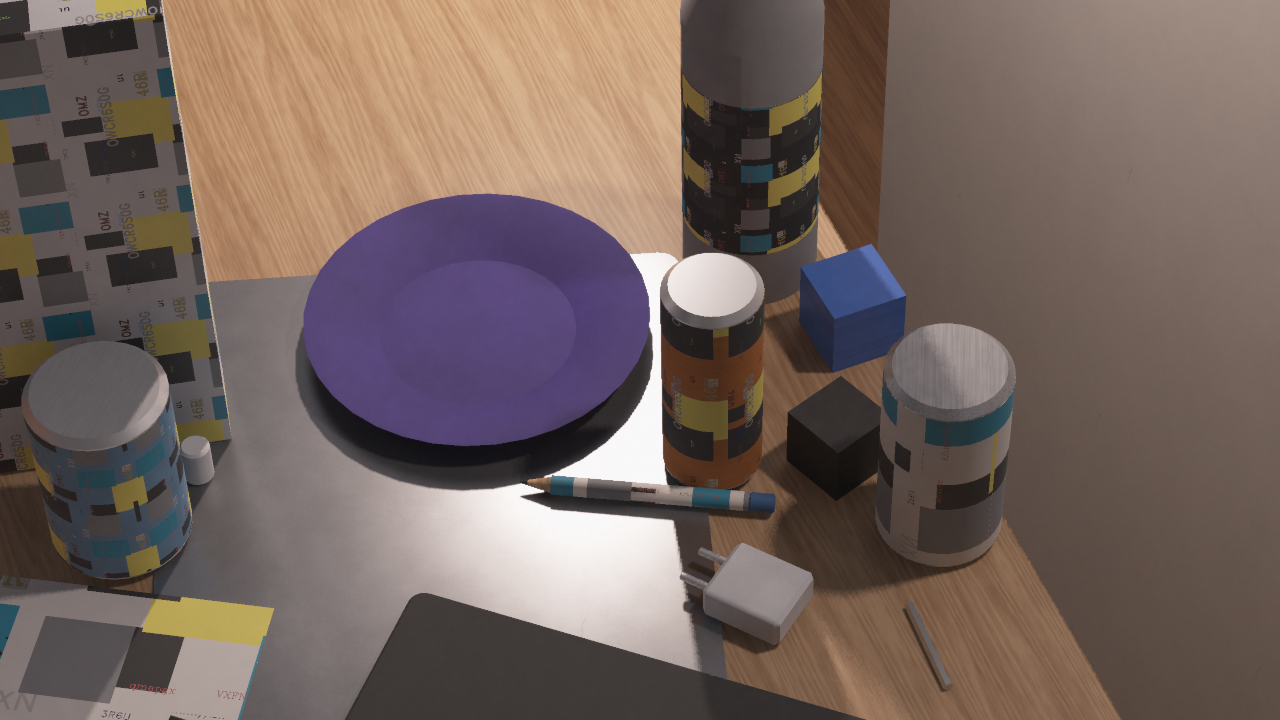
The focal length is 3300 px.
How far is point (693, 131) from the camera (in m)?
1.768
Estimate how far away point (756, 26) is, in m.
1.700
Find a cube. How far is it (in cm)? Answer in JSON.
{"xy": [851, 307], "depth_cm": 178.1}
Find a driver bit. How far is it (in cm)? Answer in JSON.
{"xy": [928, 645], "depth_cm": 167.3}
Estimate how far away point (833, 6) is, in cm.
334.2
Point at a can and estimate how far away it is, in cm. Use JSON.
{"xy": [108, 459], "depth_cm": 164.2}
